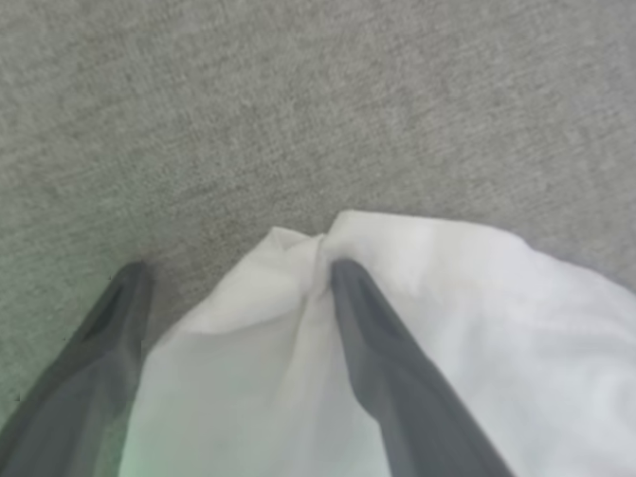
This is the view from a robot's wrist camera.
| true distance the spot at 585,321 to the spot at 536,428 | 28 mm |
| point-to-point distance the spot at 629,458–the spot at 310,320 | 88 mm |
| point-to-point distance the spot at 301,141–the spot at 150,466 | 78 mm |
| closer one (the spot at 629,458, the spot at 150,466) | the spot at 150,466 |
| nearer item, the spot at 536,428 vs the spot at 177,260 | the spot at 177,260 |
